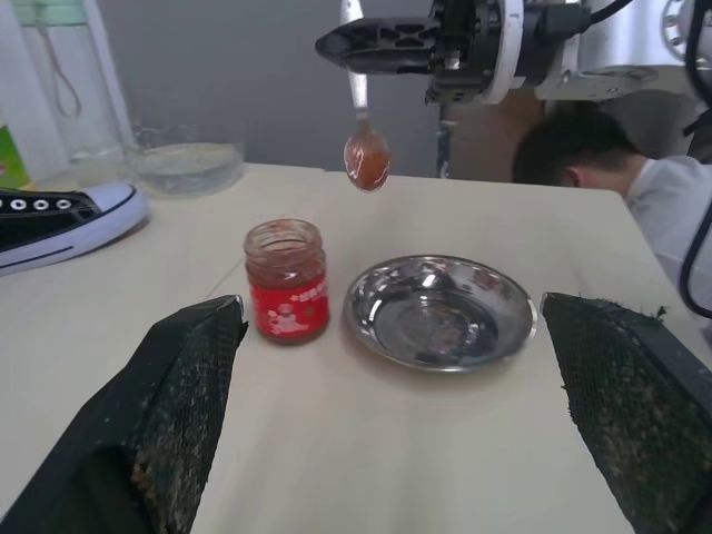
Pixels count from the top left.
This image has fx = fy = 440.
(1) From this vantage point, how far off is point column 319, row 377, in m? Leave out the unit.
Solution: 0.30
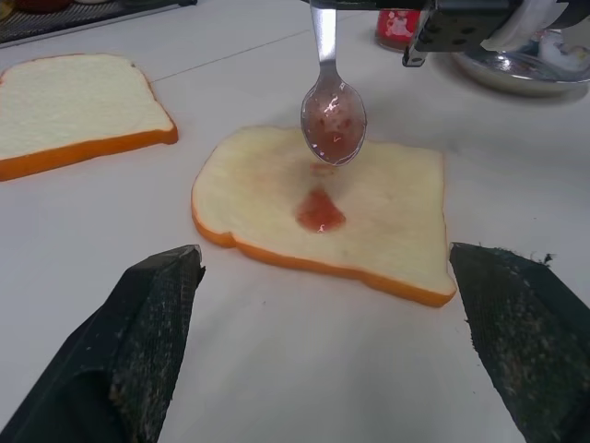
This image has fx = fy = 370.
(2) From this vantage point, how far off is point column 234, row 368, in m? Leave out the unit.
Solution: 0.14
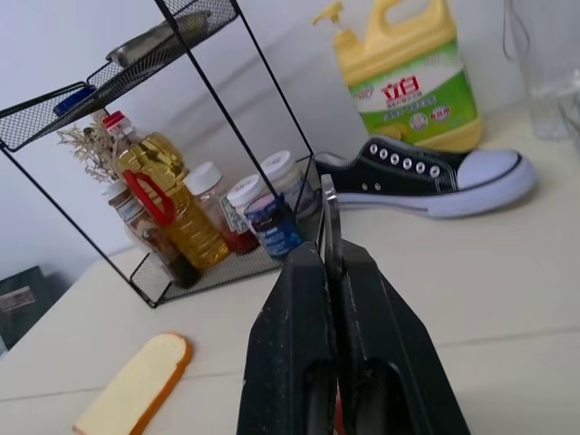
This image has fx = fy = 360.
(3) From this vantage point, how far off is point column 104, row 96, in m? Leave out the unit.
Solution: 0.44
